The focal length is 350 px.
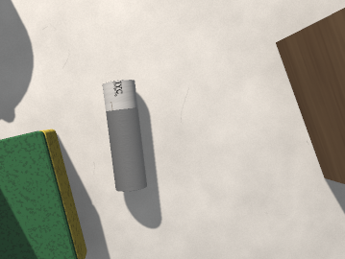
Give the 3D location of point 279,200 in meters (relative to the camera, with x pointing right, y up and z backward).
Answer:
(0.076, -0.051, -0.252)

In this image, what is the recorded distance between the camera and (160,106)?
238 mm

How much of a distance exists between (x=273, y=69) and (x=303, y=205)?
0.321 ft

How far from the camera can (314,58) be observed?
211 mm

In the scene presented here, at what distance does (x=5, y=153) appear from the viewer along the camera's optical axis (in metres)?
0.19

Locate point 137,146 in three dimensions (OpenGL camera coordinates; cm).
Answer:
(-2.3, -1.1, -21.8)

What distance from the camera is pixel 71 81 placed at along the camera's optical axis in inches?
9.05

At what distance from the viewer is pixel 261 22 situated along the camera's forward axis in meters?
0.25

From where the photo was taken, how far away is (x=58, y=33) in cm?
22.8

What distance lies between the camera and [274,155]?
0.25 m

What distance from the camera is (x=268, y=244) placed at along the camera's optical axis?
0.25m

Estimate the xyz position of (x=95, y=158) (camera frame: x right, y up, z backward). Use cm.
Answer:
(-5.3, -2.0, -23.3)

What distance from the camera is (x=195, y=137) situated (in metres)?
0.24
